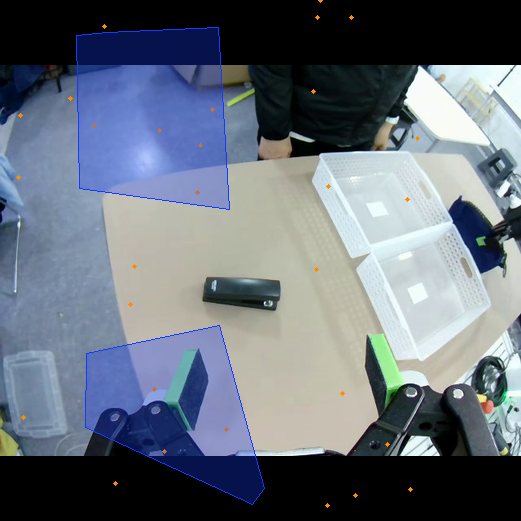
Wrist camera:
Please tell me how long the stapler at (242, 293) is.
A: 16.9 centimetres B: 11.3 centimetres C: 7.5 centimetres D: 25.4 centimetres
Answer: B: 11.3 centimetres
